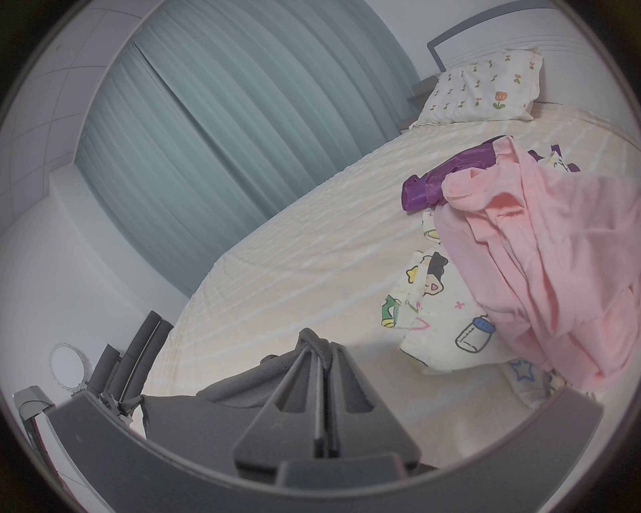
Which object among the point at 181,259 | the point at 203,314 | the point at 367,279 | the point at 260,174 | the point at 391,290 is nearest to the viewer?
the point at 391,290

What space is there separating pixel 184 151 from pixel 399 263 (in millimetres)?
1707

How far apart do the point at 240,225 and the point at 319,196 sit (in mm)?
984

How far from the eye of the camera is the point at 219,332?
1.324ft

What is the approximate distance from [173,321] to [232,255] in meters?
1.662

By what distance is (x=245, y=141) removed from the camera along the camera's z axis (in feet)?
3.548

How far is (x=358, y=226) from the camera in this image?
376mm

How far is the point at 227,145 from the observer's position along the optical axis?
108.3 cm

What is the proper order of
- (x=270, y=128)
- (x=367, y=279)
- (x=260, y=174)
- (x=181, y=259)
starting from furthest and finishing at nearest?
(x=181, y=259) → (x=260, y=174) → (x=270, y=128) → (x=367, y=279)

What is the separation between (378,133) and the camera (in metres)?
1.088

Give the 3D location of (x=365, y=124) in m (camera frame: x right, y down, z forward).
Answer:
(0.326, -0.951, 1.052)

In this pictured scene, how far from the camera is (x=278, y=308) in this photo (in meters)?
0.333

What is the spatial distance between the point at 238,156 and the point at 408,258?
1.398 meters

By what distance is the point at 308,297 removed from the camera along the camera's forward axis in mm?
302

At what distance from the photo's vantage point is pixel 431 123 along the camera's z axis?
636mm

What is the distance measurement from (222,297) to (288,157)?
1.062m

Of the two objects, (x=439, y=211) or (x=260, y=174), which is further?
(x=260, y=174)

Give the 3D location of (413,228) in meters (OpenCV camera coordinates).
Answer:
(0.155, -0.046, 0.266)

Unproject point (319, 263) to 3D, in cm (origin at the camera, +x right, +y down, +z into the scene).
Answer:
(-0.2, 1.5, 36.2)

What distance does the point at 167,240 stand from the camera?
4.978 ft

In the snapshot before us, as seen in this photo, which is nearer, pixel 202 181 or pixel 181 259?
pixel 202 181

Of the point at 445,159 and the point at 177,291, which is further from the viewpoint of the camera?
the point at 177,291

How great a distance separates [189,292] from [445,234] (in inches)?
105.35
